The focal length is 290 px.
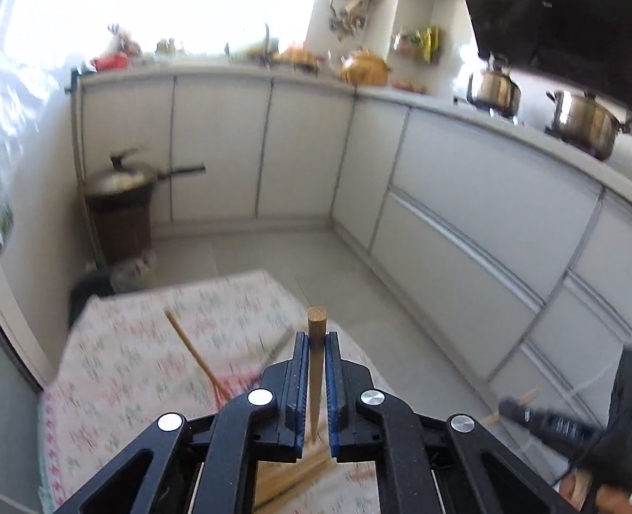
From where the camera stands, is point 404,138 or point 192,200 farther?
point 192,200

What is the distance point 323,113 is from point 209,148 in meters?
0.531

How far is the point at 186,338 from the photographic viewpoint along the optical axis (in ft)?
1.072

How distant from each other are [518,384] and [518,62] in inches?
52.55

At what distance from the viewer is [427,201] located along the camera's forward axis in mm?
927

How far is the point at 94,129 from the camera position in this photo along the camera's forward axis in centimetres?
82.5

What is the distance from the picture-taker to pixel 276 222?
4.836 feet

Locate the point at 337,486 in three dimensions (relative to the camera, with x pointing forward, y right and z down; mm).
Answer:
(317, 30, 327)

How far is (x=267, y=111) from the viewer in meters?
1.125

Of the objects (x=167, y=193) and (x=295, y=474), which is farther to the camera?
(x=167, y=193)

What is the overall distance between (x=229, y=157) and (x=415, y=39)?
1.242 m

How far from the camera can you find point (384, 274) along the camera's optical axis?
1219 mm

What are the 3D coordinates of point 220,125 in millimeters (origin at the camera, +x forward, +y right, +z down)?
(1078, -397, -550)

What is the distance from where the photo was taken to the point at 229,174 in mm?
1220

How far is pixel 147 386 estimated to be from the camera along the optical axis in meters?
0.392

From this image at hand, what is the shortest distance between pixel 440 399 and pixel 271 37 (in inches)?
73.96

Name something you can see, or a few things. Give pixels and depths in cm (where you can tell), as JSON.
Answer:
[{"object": "floral-clothed table", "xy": [130, 362], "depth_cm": 41.8}, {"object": "round wooden chopstick", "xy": [316, 367]}]

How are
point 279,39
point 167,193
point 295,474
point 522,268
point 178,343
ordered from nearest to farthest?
point 295,474, point 178,343, point 522,268, point 167,193, point 279,39
